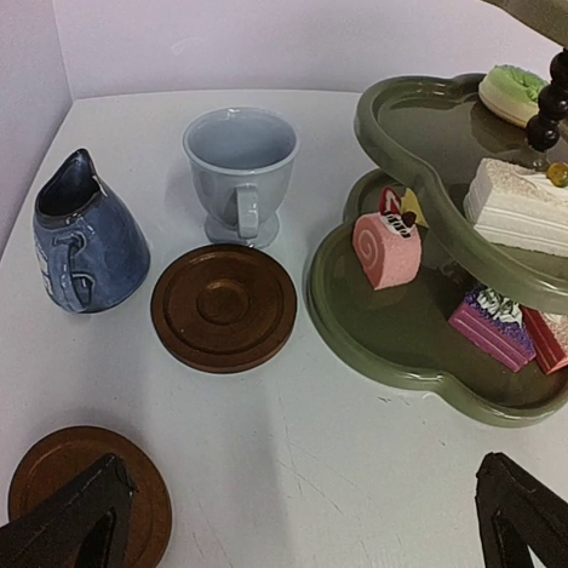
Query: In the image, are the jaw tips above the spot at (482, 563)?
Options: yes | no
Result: yes
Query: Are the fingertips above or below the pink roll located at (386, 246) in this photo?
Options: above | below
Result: below
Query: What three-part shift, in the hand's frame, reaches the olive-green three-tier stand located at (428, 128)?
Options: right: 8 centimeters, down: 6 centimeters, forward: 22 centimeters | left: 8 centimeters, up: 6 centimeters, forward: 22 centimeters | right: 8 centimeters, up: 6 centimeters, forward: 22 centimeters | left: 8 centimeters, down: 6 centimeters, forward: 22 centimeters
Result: right: 8 centimeters, up: 6 centimeters, forward: 22 centimeters
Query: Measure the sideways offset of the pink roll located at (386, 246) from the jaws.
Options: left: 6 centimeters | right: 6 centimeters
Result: right: 6 centimeters
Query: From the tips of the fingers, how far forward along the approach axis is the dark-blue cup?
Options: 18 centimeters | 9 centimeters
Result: 18 centimeters
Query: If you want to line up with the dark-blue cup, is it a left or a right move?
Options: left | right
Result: left
